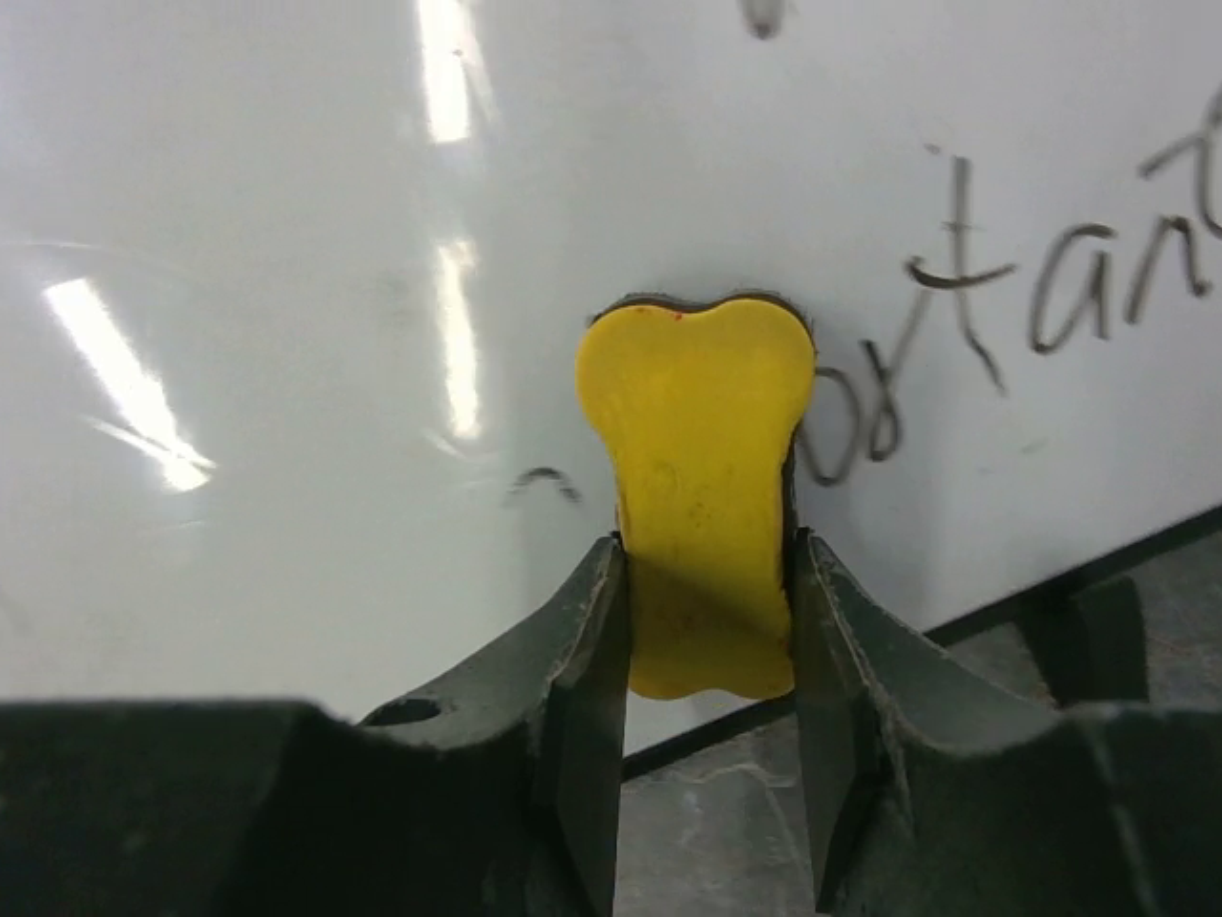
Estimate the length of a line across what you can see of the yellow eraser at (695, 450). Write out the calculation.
Real size ≈ 6.4 cm
Edges: (695, 310), (695, 692)
Apparent size = 692 − 310 = 382 px
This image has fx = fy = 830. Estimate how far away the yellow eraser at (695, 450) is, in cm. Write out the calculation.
Distance = focal length × real size ÷ apparent size = 830 × 6.4 ÷ 382 = 13.9 cm
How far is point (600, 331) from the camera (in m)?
0.124
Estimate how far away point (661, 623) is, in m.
0.137
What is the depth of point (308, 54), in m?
0.110
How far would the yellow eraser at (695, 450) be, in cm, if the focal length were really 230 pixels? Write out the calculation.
Distance = focal length × real size ÷ apparent size = 230 × 6.4 ÷ 382 = 3.9 cm
